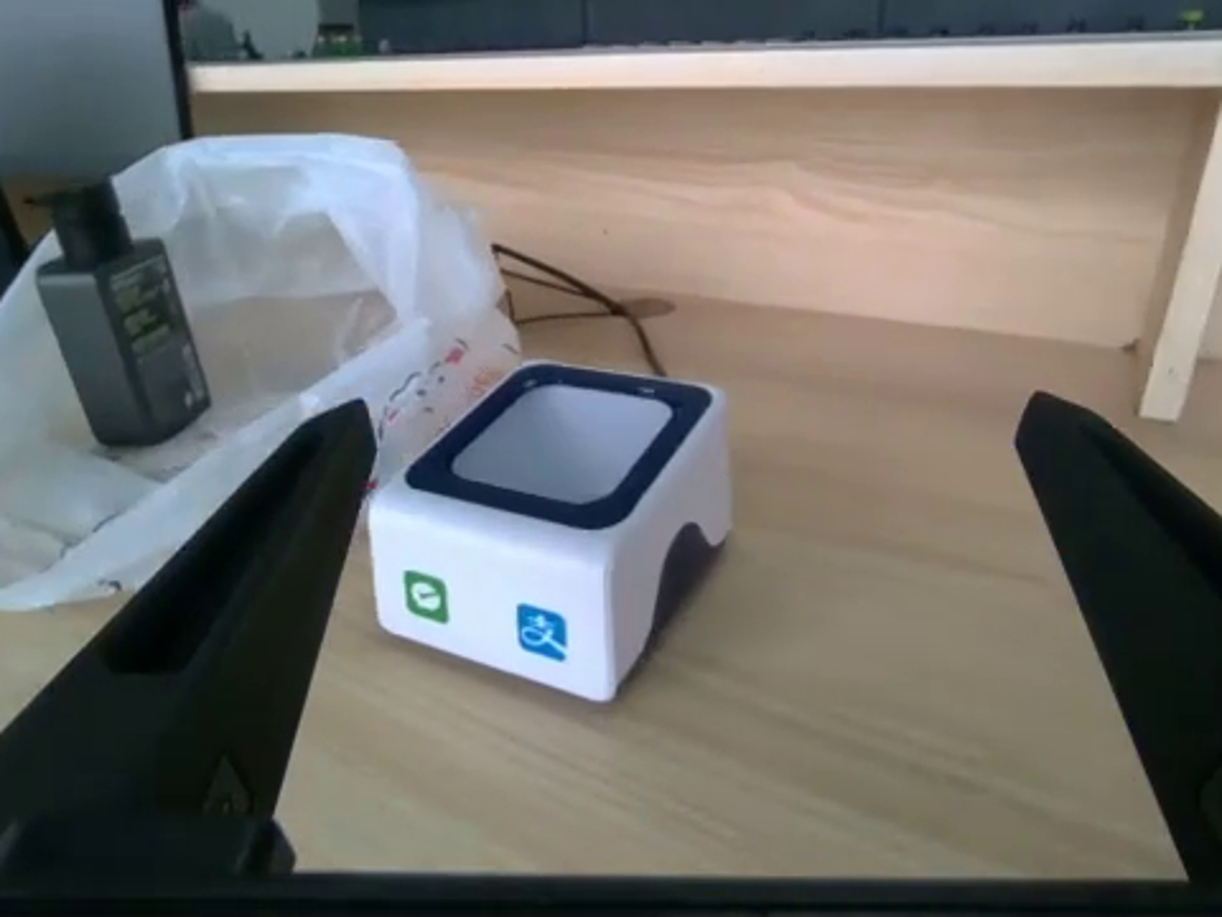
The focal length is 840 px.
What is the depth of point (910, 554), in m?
0.343
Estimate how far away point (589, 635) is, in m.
0.260
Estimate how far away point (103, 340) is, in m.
0.433
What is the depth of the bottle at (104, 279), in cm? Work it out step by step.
Actual size ≈ 13.4 cm
Opposite edges: (75, 189), (158, 441)
Apparent size = sqrt((158 - 75)^2 + (441 - 189)^2) = 265 px
Depth = focal length * actual size / apparent size = 840 * 13.4 / 265 = 42.5 cm
